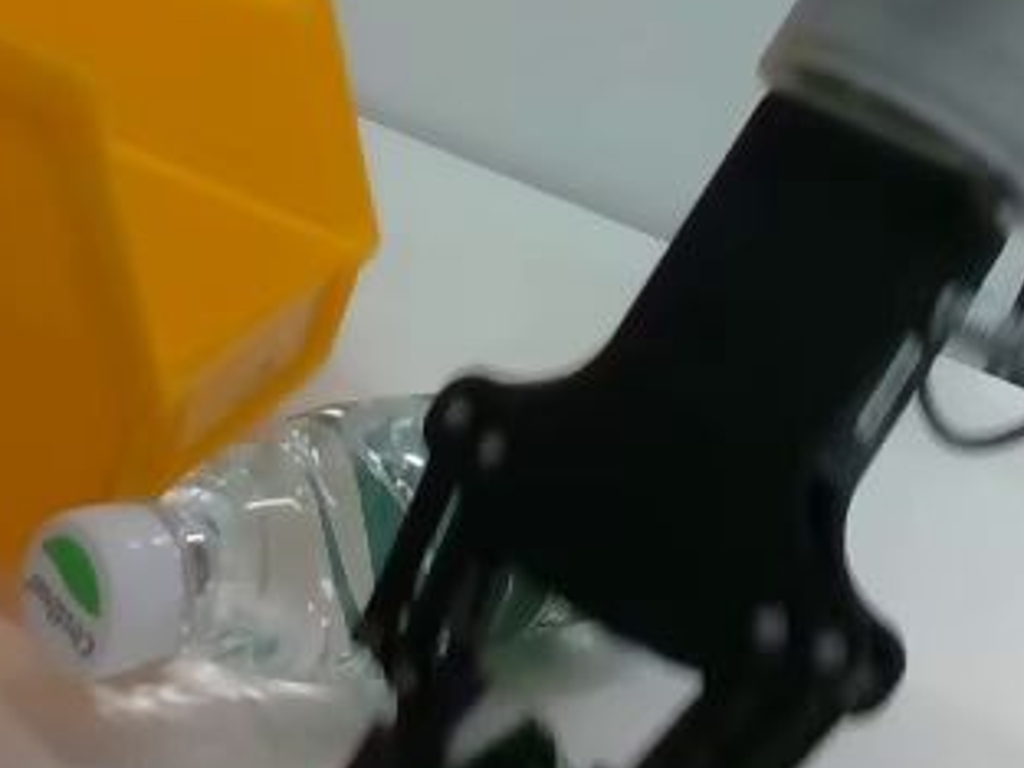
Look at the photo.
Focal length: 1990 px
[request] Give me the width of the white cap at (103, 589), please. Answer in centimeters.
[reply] 3 cm.
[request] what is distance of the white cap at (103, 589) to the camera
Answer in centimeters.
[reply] 38 cm.
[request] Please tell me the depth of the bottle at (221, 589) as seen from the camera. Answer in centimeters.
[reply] 40 cm.
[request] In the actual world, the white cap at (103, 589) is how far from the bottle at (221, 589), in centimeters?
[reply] 3 cm.
